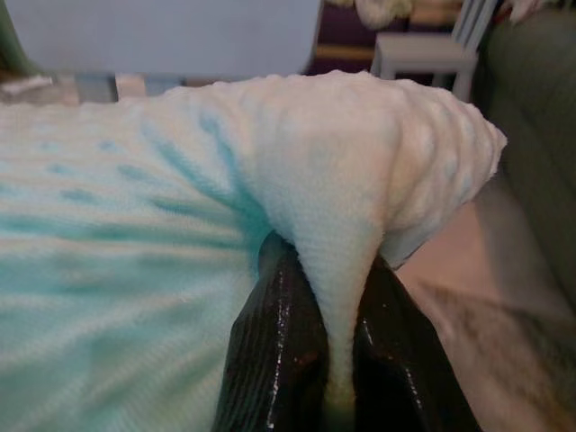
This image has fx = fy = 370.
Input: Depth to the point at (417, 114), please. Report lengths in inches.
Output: Looks like 4.3 inches.
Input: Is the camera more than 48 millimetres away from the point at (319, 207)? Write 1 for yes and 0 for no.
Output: 1
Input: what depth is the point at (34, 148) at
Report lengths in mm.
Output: The point at (34, 148) sits about 128 millimetres away.
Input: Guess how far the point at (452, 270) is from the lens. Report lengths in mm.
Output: That's 826 millimetres.
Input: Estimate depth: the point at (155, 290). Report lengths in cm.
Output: Around 9.0 centimetres.
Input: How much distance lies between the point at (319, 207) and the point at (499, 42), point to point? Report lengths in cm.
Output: Straight line: 117.8 centimetres.
